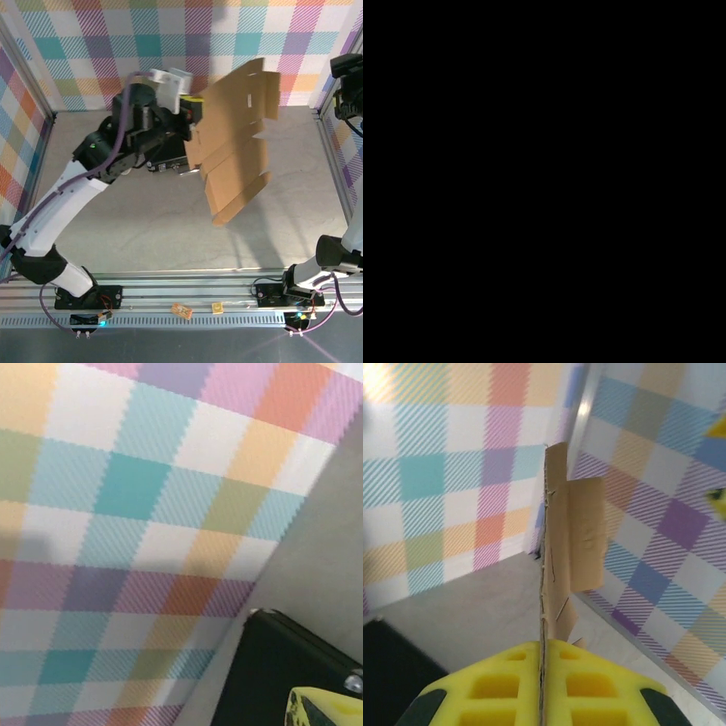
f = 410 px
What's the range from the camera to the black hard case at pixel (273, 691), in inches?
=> Somewhere near 23.9 inches.
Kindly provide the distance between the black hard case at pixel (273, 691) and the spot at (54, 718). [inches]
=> Just about 16.6 inches.
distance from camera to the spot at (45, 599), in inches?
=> The spot at (45, 599) sits about 23.0 inches away.
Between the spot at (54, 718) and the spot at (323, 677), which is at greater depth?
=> the spot at (54, 718)
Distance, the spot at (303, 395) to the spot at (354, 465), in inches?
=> About 5.1 inches.
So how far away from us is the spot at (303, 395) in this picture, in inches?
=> Looks like 22.6 inches.
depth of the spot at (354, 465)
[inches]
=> Around 24.4 inches.
